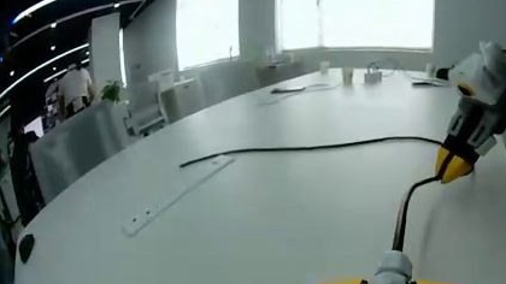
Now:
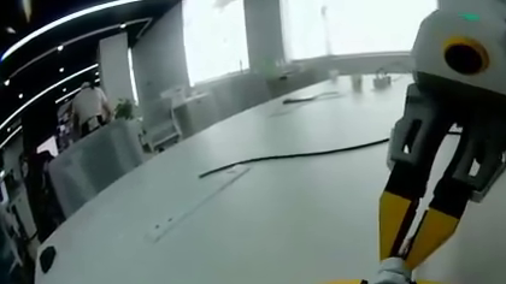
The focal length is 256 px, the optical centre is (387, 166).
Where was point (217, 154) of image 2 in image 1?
[201, 143]
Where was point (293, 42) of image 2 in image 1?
[285, 31]
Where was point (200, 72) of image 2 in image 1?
[190, 57]
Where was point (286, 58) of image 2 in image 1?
[277, 47]
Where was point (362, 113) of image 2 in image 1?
[351, 108]
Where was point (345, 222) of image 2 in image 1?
[333, 223]
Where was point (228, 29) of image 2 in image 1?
[221, 14]
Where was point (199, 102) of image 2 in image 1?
[186, 88]
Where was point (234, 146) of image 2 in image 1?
[219, 134]
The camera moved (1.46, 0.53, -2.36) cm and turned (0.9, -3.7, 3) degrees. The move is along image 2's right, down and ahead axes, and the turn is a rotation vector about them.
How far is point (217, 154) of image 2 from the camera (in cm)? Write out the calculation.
Same point in image 1: (201, 143)
Lens distortion: too large to triangulate
Depth ≈ 63.6 cm
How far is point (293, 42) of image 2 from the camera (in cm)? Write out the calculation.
Same point in image 1: (285, 31)
Lens distortion: too large to triangulate
Depth ≈ 263.8 cm
